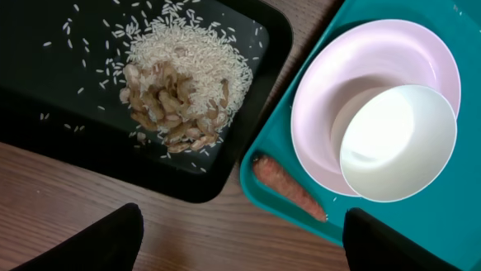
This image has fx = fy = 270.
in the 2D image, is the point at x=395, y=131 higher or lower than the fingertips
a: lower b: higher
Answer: b
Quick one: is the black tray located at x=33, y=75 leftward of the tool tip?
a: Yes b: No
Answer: a
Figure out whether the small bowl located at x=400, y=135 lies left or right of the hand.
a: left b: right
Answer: b
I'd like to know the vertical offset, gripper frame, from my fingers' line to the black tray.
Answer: 0.7 cm up.
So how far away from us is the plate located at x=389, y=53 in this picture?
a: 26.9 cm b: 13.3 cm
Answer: a
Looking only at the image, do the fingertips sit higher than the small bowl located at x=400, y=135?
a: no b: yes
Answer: a
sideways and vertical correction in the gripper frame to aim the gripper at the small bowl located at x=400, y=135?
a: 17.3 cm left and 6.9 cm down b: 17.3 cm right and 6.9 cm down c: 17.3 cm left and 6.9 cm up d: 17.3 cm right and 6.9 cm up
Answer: b
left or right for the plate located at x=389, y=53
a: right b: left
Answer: a
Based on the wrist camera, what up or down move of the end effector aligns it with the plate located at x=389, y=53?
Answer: 1.7 cm up.
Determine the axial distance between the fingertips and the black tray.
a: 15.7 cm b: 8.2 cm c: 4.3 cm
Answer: a
